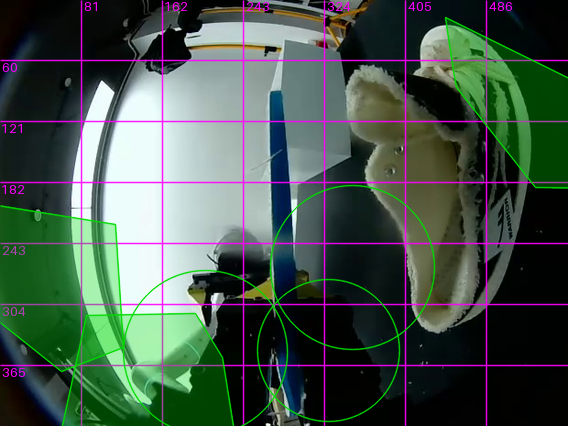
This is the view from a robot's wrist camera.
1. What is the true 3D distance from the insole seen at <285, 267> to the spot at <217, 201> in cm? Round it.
Around 139 cm, point to point.
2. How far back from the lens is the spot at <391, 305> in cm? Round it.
Depth: 20 cm.
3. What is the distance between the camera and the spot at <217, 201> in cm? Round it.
138 cm, roughly.
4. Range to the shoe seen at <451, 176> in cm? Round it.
Approximately 11 cm.
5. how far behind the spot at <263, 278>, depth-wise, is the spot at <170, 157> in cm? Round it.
105 cm farther.
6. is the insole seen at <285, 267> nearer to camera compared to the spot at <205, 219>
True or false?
True
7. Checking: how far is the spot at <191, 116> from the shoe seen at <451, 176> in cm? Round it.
Estimated: 169 cm.
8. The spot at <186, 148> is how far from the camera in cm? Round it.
The depth is 132 cm.
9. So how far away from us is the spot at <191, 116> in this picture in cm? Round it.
Estimated at 132 cm.
